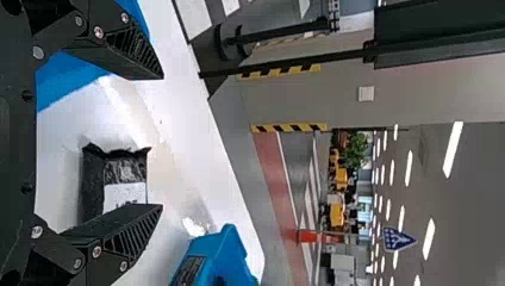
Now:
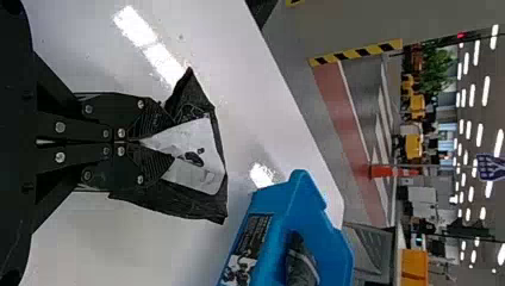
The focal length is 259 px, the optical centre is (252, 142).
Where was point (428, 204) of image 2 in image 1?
[347, 272]
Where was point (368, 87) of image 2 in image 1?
[302, 156]
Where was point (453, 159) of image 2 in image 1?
[369, 229]
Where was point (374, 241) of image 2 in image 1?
out of view
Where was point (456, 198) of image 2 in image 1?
[372, 268]
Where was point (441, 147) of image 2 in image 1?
[360, 217]
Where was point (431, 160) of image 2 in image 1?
[351, 229]
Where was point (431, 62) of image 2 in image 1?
[353, 142]
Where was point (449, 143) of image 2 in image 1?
[367, 215]
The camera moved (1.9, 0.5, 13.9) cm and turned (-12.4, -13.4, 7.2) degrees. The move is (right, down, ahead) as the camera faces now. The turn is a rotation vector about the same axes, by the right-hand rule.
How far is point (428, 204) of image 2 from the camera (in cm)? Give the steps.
Same point in image 1: (347, 272)
Lens distortion: small
Corrected for the turn = (347, 272) rotated by (12.4, 13.4, -7.2) degrees = (426, 202)
Disparity in x = 426 − 428 = -2 px, too small to triangulate
Depth ≈ 811.9 cm
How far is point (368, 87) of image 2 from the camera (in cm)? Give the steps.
Same point in image 1: (302, 156)
Lens distortion: small
Corrected for the turn = (302, 156) rotated by (12.4, 13.4, -7.2) degrees = (368, 87)
Disparity in x = 368 − 368 = 0 px, too small to triangulate
Depth ≈ 493.0 cm
